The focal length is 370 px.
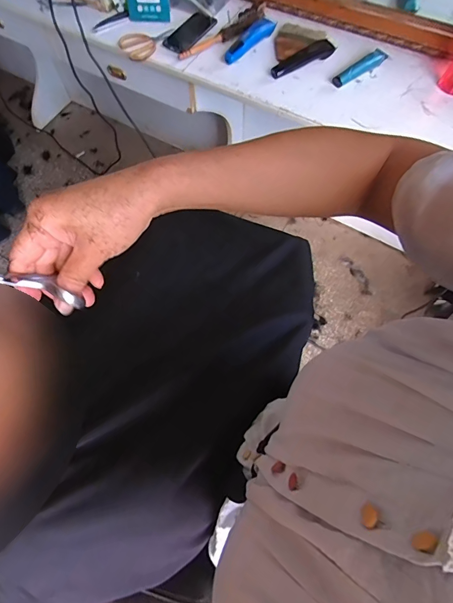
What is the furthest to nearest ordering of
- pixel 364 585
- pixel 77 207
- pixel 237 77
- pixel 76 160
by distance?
pixel 76 160
pixel 237 77
pixel 77 207
pixel 364 585

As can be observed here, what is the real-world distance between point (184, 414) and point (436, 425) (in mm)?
387

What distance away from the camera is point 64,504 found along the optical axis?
0.373 m

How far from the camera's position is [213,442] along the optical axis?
529 mm

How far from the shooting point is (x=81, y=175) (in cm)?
162.6

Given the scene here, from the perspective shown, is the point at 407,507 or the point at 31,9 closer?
the point at 407,507

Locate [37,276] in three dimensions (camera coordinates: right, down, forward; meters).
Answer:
(-0.146, -0.020, 0.274)

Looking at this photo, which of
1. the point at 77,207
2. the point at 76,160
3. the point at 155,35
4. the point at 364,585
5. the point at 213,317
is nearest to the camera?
the point at 364,585

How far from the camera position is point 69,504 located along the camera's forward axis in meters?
0.374

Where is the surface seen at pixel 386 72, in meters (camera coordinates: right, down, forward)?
(0.381, -0.551, 0.884)

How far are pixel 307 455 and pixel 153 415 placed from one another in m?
0.306

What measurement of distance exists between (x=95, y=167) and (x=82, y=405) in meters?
1.476

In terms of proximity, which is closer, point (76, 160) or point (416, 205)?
point (416, 205)

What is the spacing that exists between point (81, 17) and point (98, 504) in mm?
1176

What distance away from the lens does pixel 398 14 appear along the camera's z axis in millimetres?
880

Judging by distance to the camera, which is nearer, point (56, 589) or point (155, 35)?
point (56, 589)

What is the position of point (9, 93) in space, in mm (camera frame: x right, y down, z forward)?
(-1205, -1153, 1914)

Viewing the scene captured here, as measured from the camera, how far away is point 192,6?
3.190 feet

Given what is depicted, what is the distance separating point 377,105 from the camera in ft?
2.805

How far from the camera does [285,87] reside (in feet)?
2.909

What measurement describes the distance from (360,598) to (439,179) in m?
0.244

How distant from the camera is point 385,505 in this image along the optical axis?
0.648ft

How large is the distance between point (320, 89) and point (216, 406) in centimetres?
77.8
